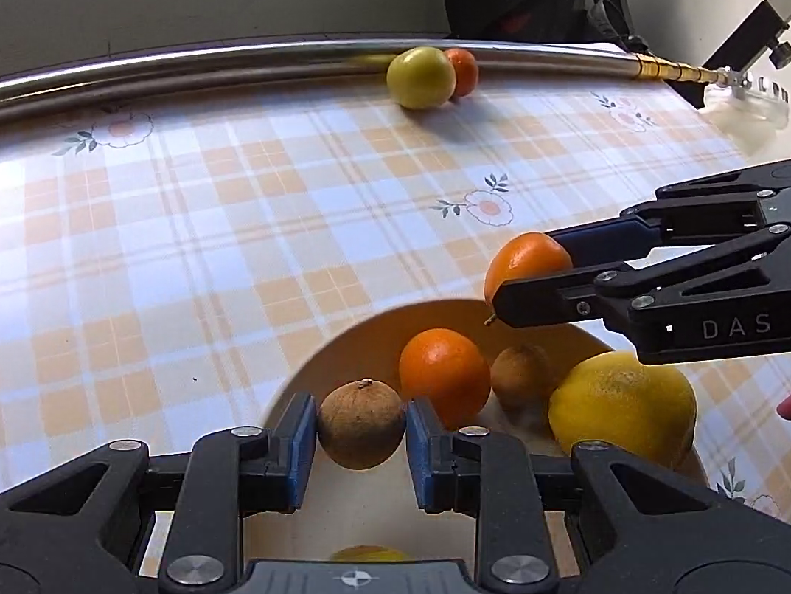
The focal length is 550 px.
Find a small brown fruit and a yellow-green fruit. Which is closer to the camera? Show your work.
Small brown fruit: at (361, 415), depth ≈ 13.7 cm
Yellow-green fruit: at (624, 402), depth ≈ 18.3 cm
Depths: 13.7 < 18.3
Answer: small brown fruit
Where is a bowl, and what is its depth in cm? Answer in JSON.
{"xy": [349, 508], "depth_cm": 18.8}
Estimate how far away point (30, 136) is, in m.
0.288
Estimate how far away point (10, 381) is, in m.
0.192
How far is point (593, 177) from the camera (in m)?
0.373
